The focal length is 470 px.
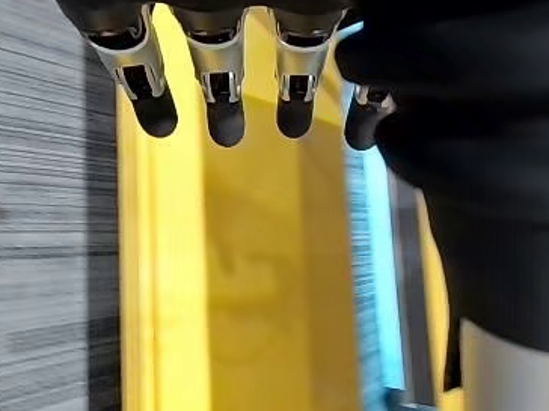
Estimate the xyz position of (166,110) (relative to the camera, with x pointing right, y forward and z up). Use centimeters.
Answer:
(-3.7, 16.4, 3.3)

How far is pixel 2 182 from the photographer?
1.969 ft

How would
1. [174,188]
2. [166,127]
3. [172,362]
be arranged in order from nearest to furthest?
[166,127] → [172,362] → [174,188]

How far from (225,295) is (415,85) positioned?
55.9 centimetres

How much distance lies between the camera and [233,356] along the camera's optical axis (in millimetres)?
589

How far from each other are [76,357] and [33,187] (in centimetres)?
24.1

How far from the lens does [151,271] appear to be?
52.0 cm

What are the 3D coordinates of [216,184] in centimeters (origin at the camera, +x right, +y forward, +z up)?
(-7.6, 61.9, 2.7)

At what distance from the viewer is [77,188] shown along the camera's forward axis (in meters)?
0.682

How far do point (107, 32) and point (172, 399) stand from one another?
1.574ft

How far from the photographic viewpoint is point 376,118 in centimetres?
16.4

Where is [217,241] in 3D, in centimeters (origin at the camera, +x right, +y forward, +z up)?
(-7.3, 60.4, -4.7)

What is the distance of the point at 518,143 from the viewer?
0.179 ft

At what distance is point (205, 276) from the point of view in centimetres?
57.8

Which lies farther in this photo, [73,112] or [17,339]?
[73,112]

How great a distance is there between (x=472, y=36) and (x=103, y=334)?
0.701 metres

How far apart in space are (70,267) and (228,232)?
23.3cm

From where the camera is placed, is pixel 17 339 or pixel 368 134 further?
pixel 17 339

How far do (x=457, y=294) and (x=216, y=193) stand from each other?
0.557 meters

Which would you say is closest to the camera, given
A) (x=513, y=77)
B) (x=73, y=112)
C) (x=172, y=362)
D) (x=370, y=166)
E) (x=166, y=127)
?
(x=513, y=77)

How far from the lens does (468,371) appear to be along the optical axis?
0.071 m

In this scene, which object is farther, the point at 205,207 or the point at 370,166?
the point at 370,166

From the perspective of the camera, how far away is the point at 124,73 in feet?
0.463
